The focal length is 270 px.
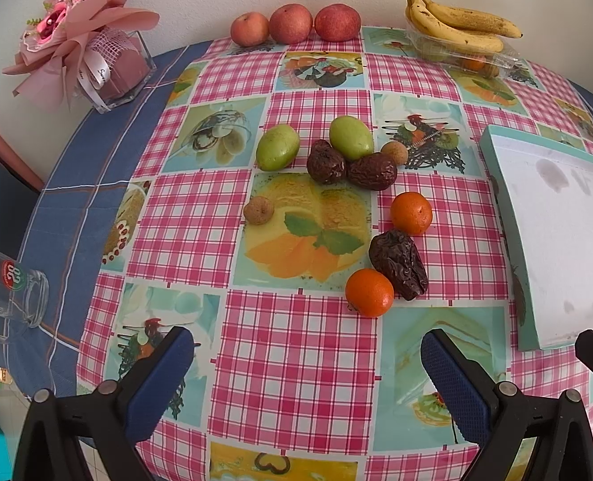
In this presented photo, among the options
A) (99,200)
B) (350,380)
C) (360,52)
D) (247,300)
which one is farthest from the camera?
(360,52)

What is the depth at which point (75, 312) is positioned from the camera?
0.753 ft

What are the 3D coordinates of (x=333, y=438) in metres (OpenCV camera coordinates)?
(0.025, 0.141, 0.156)

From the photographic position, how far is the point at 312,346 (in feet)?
0.623

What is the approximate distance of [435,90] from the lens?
275 mm

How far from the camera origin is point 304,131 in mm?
277

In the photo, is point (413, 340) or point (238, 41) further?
point (238, 41)

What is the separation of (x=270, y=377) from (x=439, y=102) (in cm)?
34.4

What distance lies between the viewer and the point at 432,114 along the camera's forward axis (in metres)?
0.266

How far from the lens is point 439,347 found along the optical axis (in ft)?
0.279

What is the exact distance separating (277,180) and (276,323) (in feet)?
0.432

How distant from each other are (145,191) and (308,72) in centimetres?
25.2

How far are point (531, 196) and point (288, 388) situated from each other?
30.0 centimetres

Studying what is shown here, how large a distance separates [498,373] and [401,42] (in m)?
0.485

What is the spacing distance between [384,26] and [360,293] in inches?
19.68

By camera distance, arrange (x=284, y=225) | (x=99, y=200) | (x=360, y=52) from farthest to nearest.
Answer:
(x=360, y=52) > (x=99, y=200) > (x=284, y=225)

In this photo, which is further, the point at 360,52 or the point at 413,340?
the point at 360,52

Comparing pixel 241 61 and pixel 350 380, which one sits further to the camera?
pixel 241 61

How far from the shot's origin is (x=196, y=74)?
13.78 inches

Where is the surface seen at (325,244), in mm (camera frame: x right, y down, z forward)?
(23, 4, 223)

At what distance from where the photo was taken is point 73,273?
0.827ft

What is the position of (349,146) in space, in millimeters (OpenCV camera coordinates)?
(46, -83, 227)

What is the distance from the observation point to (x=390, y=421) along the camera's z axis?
0.156 m
